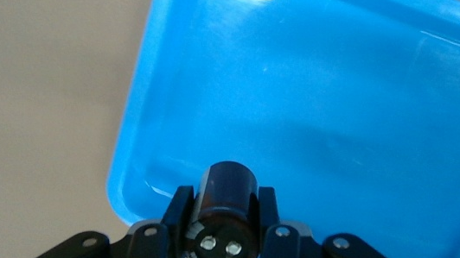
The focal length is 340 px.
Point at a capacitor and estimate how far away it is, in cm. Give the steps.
Location: (222, 230)
Endpoints: (190, 219), (257, 219)
Size in the image = 257 − 190 = 67 px
True size ≈ 2.6 cm
Distance from the camera = focal length × true size ÷ size in the image = 340 × 2.6 ÷ 67 = 13.2 cm
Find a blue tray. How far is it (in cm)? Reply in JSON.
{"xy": [360, 87], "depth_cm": 26.3}
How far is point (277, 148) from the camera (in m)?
0.286
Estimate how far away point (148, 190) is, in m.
0.308
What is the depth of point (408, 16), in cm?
23.1
